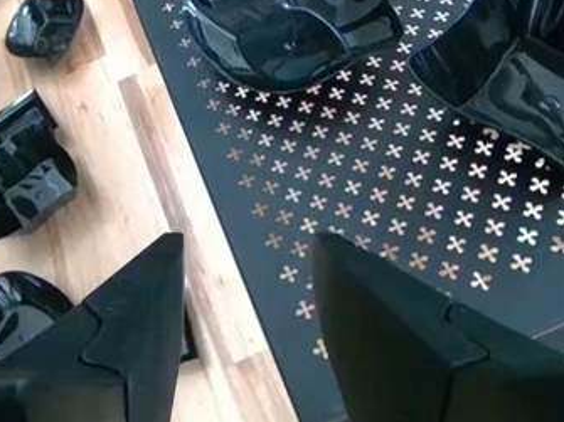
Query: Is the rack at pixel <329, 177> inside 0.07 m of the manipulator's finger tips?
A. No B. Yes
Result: A
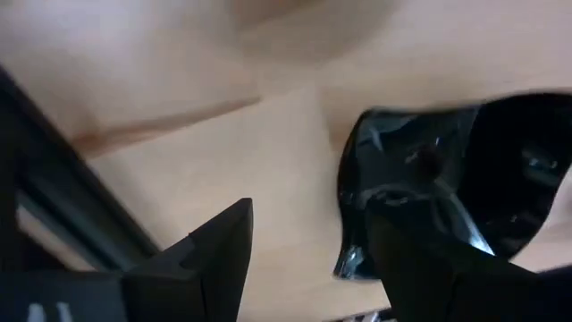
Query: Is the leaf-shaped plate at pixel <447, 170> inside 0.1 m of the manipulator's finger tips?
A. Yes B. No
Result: A
